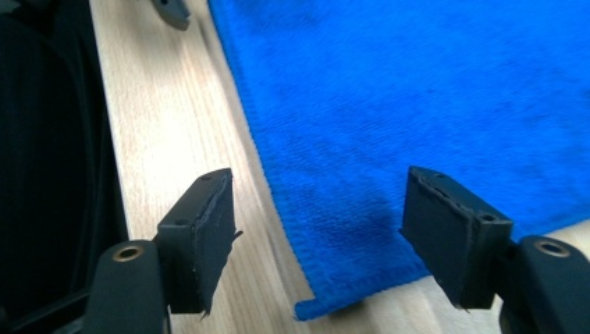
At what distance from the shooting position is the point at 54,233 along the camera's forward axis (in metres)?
0.14

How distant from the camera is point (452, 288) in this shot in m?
0.07

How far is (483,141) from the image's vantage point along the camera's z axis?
13.3cm

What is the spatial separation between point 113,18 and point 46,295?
0.460ft

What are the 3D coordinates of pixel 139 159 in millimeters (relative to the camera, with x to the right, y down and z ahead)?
(-64, -4, 124)

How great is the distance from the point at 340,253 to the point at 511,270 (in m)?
0.06

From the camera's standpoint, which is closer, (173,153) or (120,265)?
(120,265)

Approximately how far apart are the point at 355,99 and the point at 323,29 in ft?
0.15

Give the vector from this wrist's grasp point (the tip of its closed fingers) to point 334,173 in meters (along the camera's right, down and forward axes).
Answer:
(0.008, -0.006, 0.012)

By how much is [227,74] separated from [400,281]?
0.12m

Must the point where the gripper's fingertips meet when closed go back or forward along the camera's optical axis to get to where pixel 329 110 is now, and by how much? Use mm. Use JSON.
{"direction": "forward", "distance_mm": 24}

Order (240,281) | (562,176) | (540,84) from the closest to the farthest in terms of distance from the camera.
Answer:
(240,281)
(562,176)
(540,84)

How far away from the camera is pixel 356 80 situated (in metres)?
0.14

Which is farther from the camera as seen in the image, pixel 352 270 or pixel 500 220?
pixel 352 270

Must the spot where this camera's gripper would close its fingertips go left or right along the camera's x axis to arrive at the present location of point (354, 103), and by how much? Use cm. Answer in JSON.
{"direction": "right", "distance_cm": 1.9}

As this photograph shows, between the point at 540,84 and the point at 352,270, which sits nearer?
the point at 352,270

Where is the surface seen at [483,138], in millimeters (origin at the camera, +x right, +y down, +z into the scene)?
(84, -13, 133)

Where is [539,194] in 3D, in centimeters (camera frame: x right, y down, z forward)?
(10.2, 1.1, 12.4)

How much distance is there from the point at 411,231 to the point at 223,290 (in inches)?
2.59

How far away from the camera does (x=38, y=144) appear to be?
0.16 m

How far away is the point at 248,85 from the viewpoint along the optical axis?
0.460 ft

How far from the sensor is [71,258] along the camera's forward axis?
0.14m

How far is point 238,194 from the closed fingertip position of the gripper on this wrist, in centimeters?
3.2

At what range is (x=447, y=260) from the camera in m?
0.07

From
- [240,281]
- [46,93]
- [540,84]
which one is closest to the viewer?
[240,281]

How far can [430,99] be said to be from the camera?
0.14m

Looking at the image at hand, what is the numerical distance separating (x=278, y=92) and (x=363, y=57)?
0.05 metres
